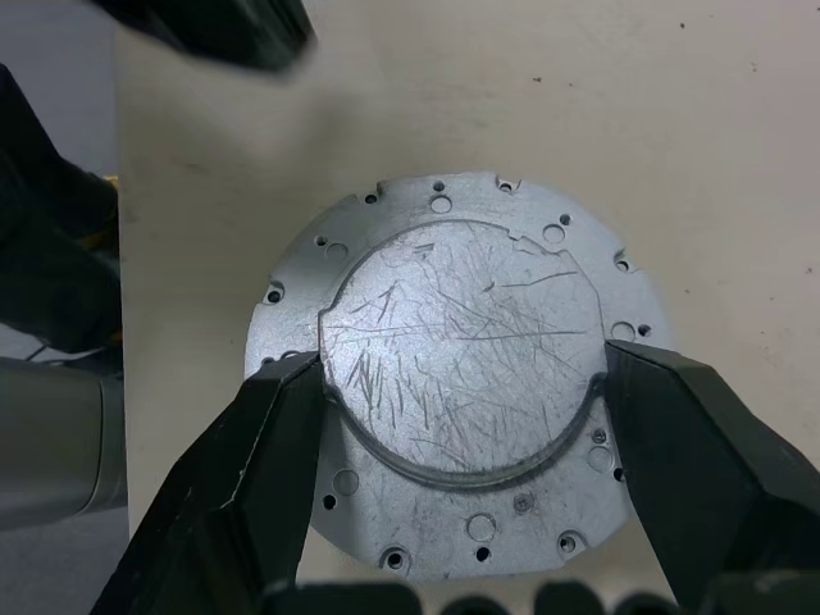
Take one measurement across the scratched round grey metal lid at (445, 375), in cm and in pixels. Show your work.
Physical size ~ 7.4 cm
Endpoints: (249, 326), (610, 417)
Apparent size = sqrt((610 - 249)**2 + (417 - 326)**2) = 372 px
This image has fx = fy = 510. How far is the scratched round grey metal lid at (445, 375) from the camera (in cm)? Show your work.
Distance = focal length * physical size / apparent size = 510 * 7.4 / 372 = 10.1 cm
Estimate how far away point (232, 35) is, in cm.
8.2
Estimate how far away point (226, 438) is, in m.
0.067
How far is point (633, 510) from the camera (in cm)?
9.0
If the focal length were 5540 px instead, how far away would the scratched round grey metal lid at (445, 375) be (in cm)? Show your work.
Distance = focal length * physical size / apparent size = 5540 * 7.4 / 372 = 110.2 cm
